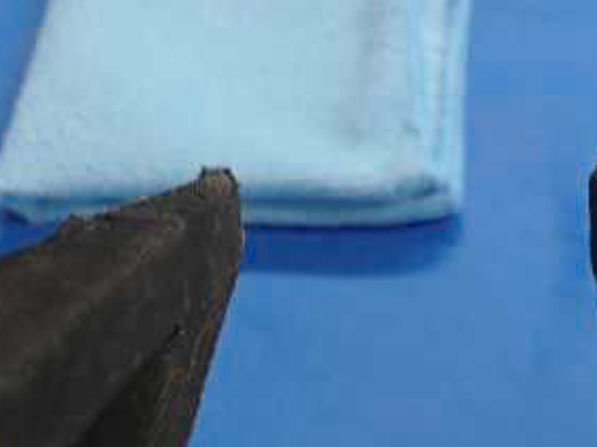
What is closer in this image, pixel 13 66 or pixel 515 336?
pixel 515 336

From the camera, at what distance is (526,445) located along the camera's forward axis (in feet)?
1.245

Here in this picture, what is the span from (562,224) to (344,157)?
0.074 metres

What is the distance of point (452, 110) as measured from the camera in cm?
45.9

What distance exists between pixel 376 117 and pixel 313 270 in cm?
5.7

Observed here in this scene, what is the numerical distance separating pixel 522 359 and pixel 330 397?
0.058 meters

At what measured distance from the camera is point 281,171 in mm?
424

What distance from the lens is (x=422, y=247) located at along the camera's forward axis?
426mm

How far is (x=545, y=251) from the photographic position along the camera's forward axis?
42.4cm

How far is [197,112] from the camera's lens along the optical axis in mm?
446

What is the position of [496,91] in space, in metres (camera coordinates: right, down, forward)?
(0.070, -0.047, 0.471)

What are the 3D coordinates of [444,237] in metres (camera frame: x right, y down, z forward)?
(0.047, 0.004, 0.429)

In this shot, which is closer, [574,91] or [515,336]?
[515,336]

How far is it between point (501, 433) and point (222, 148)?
0.128m

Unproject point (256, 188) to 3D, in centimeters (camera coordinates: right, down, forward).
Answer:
(-1.3, -1.1, 42.2)

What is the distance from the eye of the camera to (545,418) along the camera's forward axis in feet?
1.263

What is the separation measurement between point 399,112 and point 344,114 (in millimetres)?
18

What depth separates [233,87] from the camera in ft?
1.494

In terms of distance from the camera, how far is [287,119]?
0.444 m

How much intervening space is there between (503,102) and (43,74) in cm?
15.8
